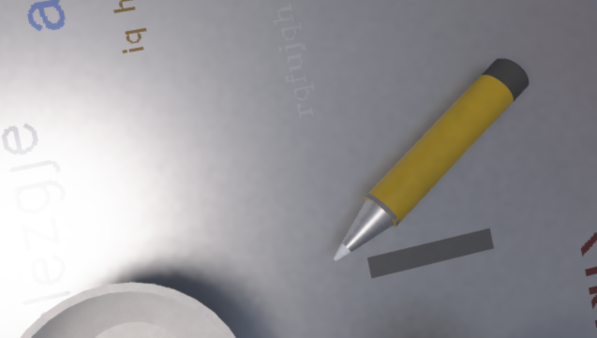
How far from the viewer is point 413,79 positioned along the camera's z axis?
10.11 inches

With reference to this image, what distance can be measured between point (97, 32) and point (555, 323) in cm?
23.3

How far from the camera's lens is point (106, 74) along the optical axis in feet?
0.759

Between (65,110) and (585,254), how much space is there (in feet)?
0.765

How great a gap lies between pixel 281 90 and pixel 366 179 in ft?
0.171

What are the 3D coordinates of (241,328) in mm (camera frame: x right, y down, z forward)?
(-24, 65, 242)

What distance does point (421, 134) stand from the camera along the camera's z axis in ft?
0.844

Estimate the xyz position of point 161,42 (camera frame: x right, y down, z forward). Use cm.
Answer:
(-5.5, -5.1, 23.6)

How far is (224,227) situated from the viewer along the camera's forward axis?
24.1 centimetres

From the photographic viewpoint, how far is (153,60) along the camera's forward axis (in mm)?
235

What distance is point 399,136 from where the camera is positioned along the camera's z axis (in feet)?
0.838

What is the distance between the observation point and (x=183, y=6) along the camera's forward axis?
9.35 inches

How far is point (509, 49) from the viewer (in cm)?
26.5
